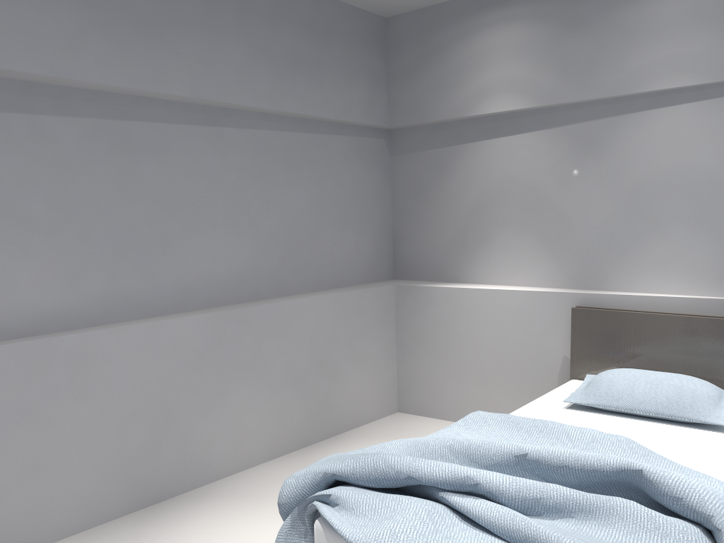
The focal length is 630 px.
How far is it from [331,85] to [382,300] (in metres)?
1.43

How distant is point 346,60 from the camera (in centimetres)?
406

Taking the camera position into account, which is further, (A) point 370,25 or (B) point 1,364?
(A) point 370,25

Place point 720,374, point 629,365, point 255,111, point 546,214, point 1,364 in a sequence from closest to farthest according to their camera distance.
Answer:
point 1,364, point 720,374, point 629,365, point 255,111, point 546,214

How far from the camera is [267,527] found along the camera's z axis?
9.23 ft

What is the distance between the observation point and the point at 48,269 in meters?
2.78

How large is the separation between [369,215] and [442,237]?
0.54m

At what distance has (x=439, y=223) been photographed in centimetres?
437

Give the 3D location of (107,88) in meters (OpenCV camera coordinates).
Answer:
(-1.17, -0.84, 2.89)

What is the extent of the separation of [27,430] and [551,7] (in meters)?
3.49

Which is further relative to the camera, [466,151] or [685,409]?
[466,151]

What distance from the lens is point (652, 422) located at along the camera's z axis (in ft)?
9.17

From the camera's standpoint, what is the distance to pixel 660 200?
135 inches

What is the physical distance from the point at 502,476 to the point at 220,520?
1545mm

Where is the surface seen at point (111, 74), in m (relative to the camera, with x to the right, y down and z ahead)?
(-1.13, -0.88, 2.82)

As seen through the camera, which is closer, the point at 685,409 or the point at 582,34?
the point at 685,409

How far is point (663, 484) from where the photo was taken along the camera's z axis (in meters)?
1.84

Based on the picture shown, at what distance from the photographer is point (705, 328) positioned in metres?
3.13

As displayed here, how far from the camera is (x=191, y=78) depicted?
3.15m

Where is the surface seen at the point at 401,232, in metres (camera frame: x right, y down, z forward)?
(0.29, -0.28, 4.60)

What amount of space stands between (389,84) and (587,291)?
6.46ft

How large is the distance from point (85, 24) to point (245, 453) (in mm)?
2276

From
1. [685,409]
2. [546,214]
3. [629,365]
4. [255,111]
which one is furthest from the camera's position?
[546,214]
